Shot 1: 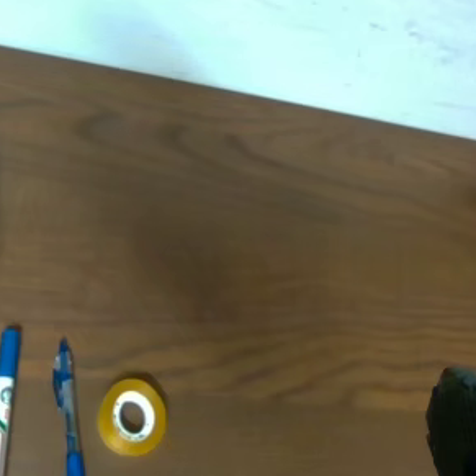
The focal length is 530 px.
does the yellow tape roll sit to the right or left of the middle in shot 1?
Left
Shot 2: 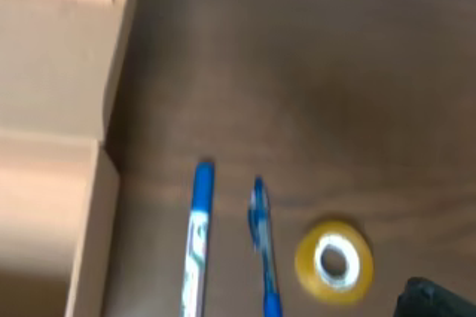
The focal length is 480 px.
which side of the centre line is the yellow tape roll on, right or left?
Right
